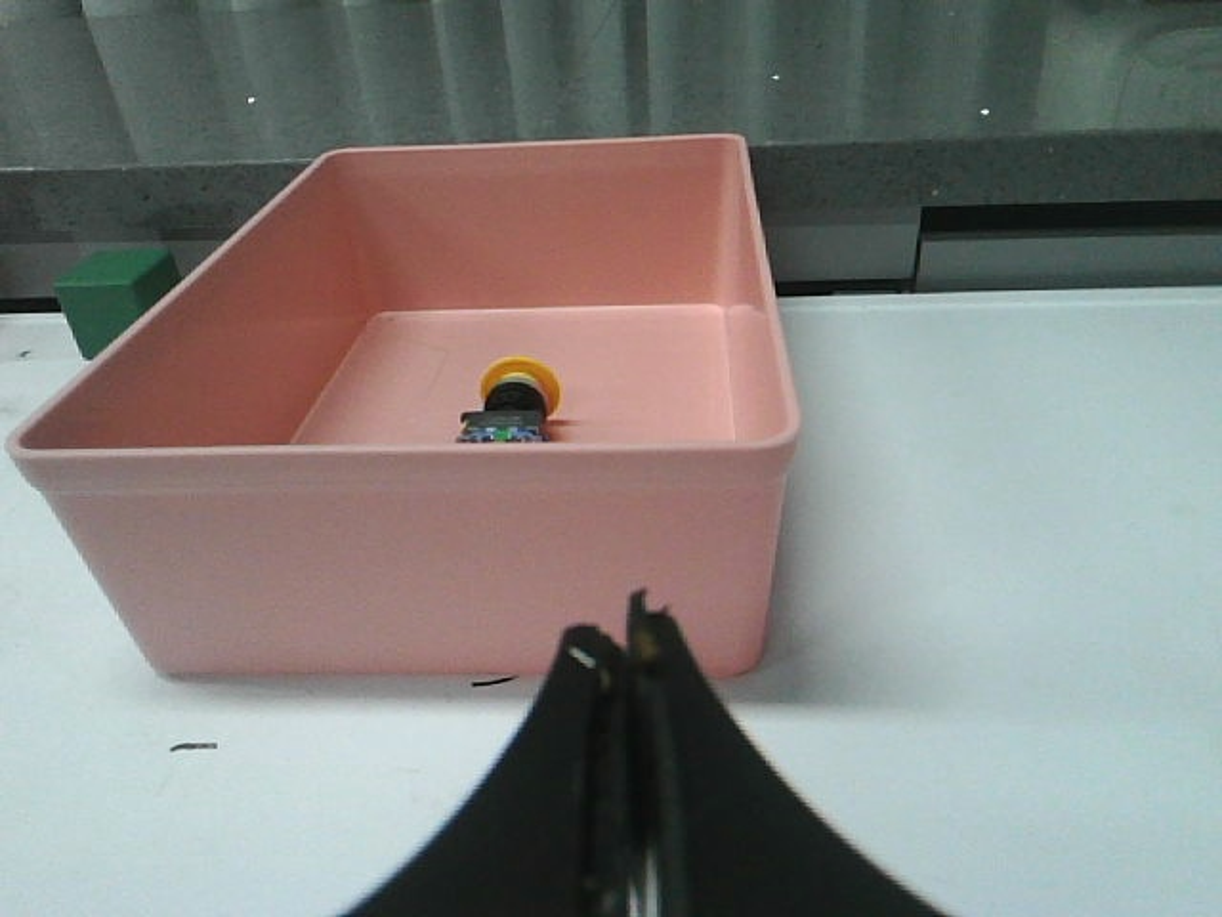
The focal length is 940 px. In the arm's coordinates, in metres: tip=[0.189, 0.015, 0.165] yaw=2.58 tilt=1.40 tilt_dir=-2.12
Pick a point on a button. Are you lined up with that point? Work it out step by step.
Button: pixel (512, 400)
Going straight down, the gripper lands: below the image
Error right in the image ≈ -0.056 m
Error up in the image ≈ 0.294 m
Image right, in the arm's axes = (cos(yaw), sin(yaw)) = (cos(2.58), sin(2.58)) = (-0.846, 0.533)
Image up, in the arm's axes = (-sin(yaw), cos(yaw)) = (-0.533, -0.846)
Move = error right × image right + error up × image up = -0.056 × (-0.846, 0.533) + 0.294 × (-0.533, -0.846) = (-0.109, -0.279) m
Goal = tip + move = (0.189, 0.015) + (-0.109, -0.279) = (0.080, -0.264) m
Length of the move = √((-0.109)² + (-0.279)²) = 0.300 m
Lined up (within 0.02 m)? 0.300 ≥ 0.02, so no
